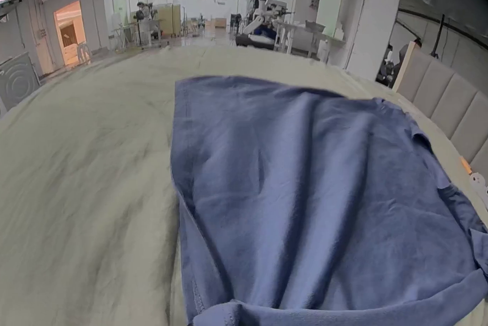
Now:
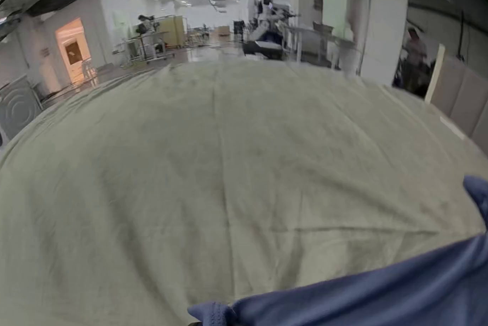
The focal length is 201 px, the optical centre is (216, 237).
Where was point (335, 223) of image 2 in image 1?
[256, 103]
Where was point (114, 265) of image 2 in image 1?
[146, 110]
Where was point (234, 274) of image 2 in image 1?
[203, 109]
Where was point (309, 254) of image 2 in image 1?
[240, 107]
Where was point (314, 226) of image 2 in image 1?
[244, 102]
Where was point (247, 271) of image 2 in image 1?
[209, 109]
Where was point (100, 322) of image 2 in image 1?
[136, 123]
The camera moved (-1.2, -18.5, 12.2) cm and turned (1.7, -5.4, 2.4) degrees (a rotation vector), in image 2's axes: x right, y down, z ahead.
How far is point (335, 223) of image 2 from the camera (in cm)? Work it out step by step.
In image 1: (256, 103)
Lens distortion: too large to triangulate
Depth by eye ≈ 13.4 cm
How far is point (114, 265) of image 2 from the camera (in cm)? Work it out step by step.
In image 1: (146, 110)
Lens distortion: too large to triangulate
Depth by eye ≈ 12.7 cm
